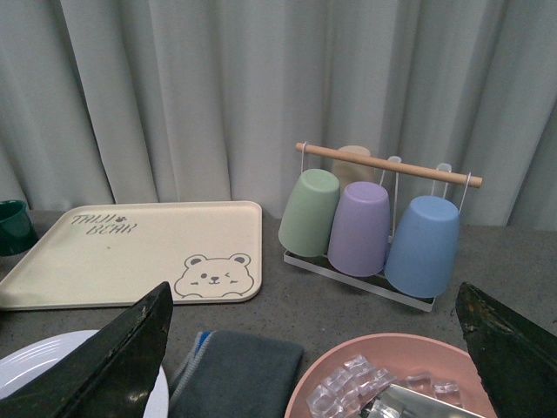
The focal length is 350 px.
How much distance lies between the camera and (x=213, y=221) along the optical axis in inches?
25.77

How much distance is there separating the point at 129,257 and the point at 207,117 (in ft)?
0.877

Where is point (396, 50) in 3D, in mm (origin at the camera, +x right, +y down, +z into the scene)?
(179, -248, 523)

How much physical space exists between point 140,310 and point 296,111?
0.524 metres

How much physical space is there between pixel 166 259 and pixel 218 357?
225mm

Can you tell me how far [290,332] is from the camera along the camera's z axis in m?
0.434

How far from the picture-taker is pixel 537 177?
0.612 m

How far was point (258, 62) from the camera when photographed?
1.770 feet

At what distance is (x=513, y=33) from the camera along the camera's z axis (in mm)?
524

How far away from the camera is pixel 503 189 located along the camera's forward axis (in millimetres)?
616

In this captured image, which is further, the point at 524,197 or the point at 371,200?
the point at 524,197

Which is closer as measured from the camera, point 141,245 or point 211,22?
point 211,22

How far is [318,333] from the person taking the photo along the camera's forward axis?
432mm

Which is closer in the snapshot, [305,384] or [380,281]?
[305,384]

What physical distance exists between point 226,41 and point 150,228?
349mm

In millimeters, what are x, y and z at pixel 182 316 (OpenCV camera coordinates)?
(-127, 136, 456)

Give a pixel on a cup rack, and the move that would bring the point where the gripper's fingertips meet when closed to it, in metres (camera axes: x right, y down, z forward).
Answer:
(390,164), offset (0.143, -0.089, 0.368)

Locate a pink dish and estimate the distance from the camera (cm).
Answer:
(402,355), 32.0 cm

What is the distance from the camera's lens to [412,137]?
2.032 ft
